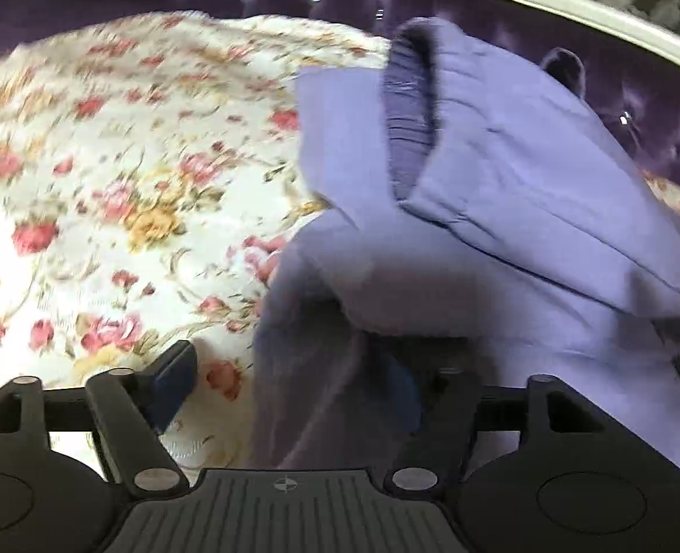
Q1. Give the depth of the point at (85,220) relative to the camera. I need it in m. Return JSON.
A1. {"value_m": 0.18}

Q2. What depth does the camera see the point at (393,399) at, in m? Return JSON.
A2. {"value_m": 0.13}

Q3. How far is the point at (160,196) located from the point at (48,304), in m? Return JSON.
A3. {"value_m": 0.08}

